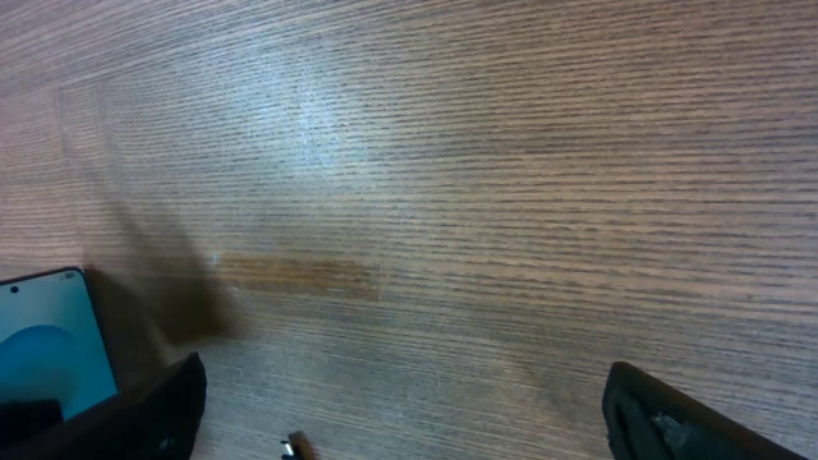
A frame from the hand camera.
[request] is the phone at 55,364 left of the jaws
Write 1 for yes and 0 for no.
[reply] 1
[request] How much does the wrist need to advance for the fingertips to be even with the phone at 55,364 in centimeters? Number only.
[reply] 9.2
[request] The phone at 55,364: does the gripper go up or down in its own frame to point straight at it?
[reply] down
